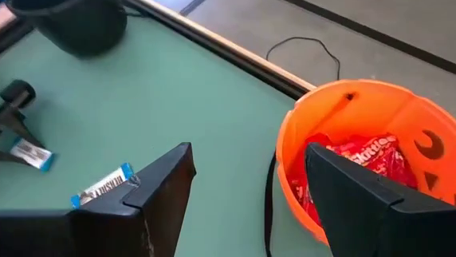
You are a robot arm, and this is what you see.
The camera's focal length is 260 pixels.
### The orange bucket near x=382, y=111 closer than 0.35 meters to the fingertips?
Yes.

